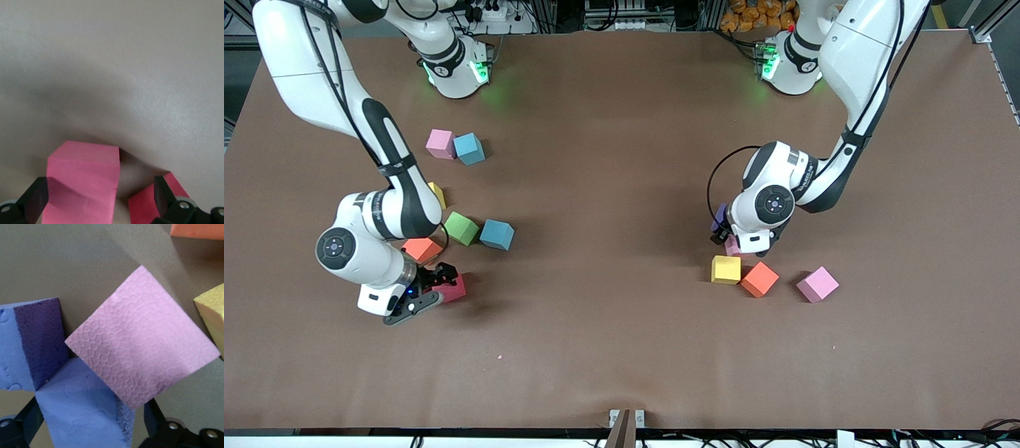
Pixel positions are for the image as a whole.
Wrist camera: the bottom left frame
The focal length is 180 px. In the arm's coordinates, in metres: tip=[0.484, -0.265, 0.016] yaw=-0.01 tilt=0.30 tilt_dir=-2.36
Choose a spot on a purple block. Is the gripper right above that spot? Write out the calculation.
Purple block: pixel (142, 338)
Where the gripper would land: (94, 406)
Gap right in the image ≈ 0.040 m
Gap up in the image ≈ 0.079 m
Image right, in the arm's axes = (cos(yaw), sin(yaw)) = (cos(-0.01), sin(-0.01)) = (1.000, -0.010)
Image up, in the arm's axes = (-sin(yaw), cos(yaw)) = (0.010, 1.000)
Move = gap right · image right + gap up · image up = 0.040 · (1.000, -0.010) + 0.079 · (0.010, 1.000) = (0.041, 0.079) m
Target = tip + move = (0.484, -0.265) + (0.041, 0.079) = (0.525, -0.186) m
Distance to move = √(0.041² + 0.079²) = 0.089 m
Lined up (within 0.02 m)? 0.089 ≥ 0.02, so no
